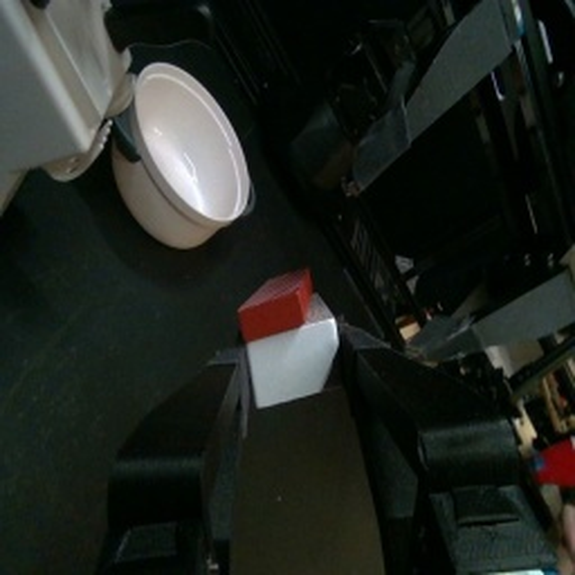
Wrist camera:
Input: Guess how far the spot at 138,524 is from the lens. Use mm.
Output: 69 mm.
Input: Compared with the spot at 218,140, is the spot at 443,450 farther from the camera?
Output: No.
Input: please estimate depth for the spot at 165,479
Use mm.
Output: 70 mm.
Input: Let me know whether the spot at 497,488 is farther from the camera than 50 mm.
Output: Yes.
